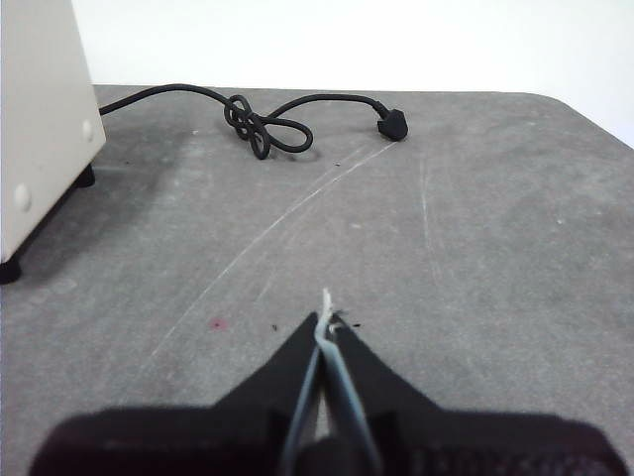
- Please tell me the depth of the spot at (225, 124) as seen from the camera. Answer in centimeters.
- Depth: 58.1 cm.
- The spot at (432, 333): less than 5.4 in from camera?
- No.
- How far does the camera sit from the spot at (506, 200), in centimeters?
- The depth is 44.0 cm.
